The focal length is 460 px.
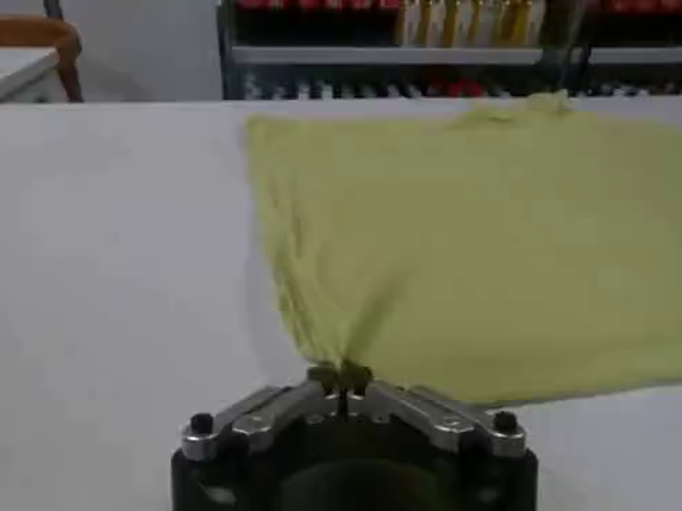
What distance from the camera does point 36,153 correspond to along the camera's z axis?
0.447 metres

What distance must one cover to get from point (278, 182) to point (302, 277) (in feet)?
0.468

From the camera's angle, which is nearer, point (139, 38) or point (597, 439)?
point (597, 439)

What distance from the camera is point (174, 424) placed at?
20.5 cm

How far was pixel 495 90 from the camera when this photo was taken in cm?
153.2

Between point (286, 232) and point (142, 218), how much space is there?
0.385 ft

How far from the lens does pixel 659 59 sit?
1.436m

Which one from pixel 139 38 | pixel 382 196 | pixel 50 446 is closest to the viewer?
pixel 50 446

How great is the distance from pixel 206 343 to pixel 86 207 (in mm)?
198

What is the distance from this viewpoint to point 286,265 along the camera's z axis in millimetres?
310

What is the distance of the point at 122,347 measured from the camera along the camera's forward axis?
0.241m

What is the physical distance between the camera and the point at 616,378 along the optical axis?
0.247 metres

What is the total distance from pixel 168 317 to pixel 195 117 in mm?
368

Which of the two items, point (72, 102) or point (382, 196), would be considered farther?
point (72, 102)

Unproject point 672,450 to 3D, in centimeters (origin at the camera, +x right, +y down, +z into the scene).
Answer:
(14.9, 8.8, 21.4)

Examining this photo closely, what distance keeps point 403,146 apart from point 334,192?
0.134 metres

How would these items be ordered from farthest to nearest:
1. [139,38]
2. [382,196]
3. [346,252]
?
[139,38]
[382,196]
[346,252]

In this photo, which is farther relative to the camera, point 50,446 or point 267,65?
point 267,65

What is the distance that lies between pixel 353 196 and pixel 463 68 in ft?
4.299

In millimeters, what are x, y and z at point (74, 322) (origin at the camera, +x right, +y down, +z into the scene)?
(-155, 39, 254)

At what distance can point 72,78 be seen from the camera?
1272 mm

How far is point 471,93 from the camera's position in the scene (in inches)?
55.95

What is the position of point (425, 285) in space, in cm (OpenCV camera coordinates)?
(5.4, 1.9, 30.1)
